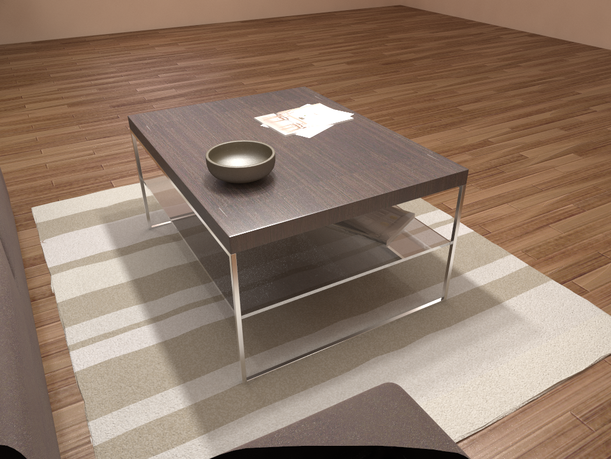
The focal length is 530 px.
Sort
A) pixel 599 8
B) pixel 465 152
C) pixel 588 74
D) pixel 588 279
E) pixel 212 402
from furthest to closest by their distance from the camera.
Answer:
pixel 599 8, pixel 588 74, pixel 465 152, pixel 588 279, pixel 212 402

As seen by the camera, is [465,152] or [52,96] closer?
[465,152]

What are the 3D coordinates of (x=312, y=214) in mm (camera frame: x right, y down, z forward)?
(20, -43, 1504)

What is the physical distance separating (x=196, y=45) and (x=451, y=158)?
3.80 m

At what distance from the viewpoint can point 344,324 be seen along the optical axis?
1922mm

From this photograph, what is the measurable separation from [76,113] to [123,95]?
480 mm

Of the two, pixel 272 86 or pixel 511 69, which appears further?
pixel 511 69

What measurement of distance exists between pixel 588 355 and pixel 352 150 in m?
1.06

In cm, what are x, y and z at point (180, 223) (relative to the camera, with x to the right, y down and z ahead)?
(-48, -2, 203)

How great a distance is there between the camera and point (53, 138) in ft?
11.5

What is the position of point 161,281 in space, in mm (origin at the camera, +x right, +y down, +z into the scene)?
(-586, 212, 2152)

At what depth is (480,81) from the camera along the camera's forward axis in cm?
465

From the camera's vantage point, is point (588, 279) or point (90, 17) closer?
point (588, 279)

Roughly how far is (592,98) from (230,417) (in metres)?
3.98

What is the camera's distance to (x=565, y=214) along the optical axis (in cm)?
263

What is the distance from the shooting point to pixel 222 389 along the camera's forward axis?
167cm

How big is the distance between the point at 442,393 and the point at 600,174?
204 centimetres

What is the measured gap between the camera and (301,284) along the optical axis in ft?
5.56

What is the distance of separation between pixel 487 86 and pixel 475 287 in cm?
295

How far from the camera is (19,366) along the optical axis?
106 cm

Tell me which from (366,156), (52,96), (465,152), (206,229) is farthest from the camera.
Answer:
(52,96)

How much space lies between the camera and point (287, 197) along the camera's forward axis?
1.59 m

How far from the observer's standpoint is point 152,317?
197 cm
